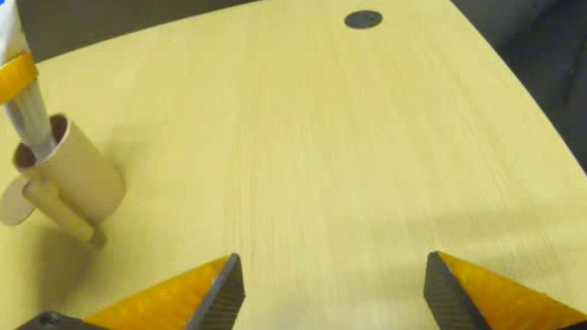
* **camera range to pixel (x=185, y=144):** 383 mm
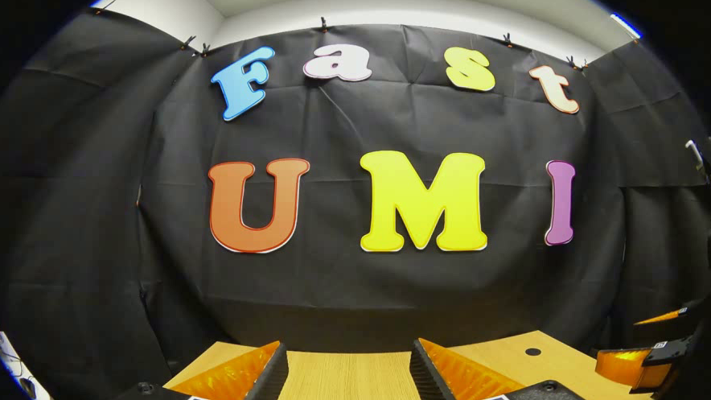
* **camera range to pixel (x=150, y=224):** 564 mm
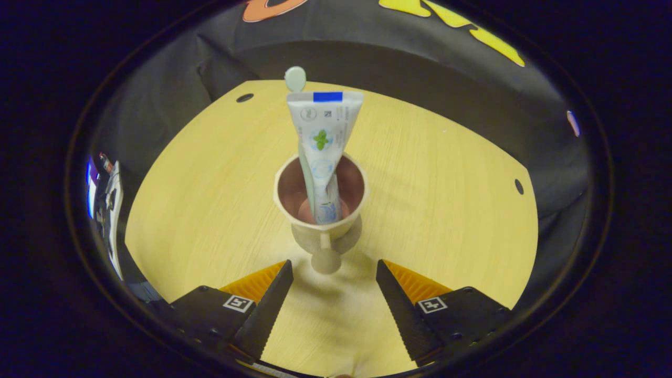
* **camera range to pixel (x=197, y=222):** 197 mm
